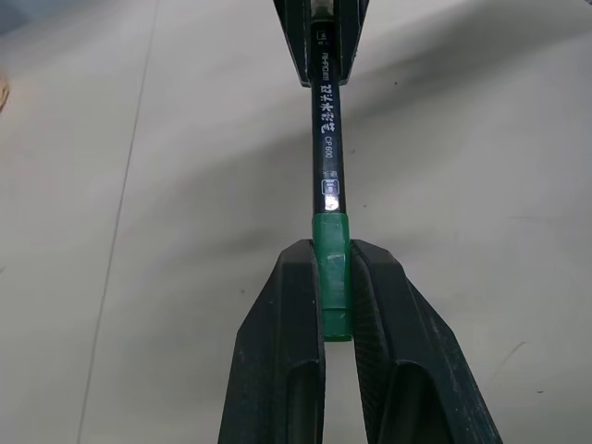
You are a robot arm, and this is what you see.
Prompt: What's the range from the camera to the small green cap at (331, 267) in m?
Response: 0.092

Prompt: Is the surface at (274, 342) further back in the scene than the surface at (317, 94)? Write 1 for yes and 0 for no.
Response: 0

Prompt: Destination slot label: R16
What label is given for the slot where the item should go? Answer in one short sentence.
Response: The item should go in the slot labelled R16.

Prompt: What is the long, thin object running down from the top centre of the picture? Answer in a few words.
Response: A pen or marker

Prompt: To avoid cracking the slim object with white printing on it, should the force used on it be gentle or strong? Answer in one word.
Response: Gentle

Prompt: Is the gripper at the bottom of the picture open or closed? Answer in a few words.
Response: Closed on an object

